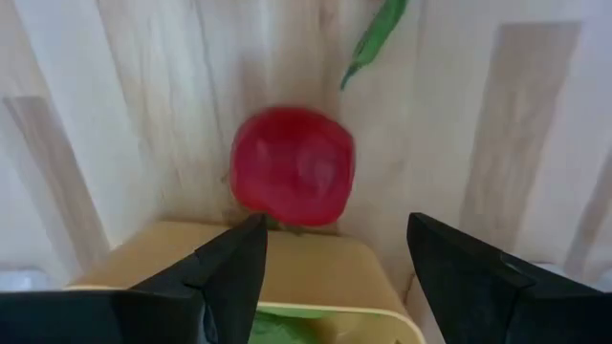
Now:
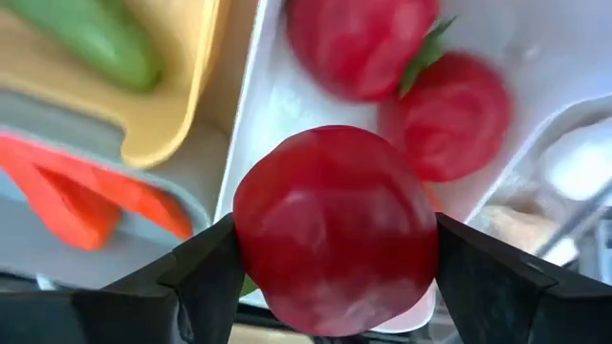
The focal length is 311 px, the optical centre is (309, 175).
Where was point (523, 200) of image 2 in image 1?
out of view
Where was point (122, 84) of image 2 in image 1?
out of view
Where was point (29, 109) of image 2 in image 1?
out of view
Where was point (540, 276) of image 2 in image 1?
on the gripper
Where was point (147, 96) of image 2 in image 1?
out of view
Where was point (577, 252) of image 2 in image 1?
out of view
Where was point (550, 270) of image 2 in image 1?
on the gripper
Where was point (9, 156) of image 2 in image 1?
out of view
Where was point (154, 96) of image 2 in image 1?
out of view
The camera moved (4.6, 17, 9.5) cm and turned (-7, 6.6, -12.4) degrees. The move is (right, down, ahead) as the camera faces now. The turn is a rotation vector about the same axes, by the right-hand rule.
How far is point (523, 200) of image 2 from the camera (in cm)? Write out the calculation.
In image 1: out of view, so can't triangulate
Depth ≈ 22.9 cm
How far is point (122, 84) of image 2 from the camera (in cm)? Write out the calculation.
In image 1: out of view, so can't triangulate
Depth ≈ 16.7 cm
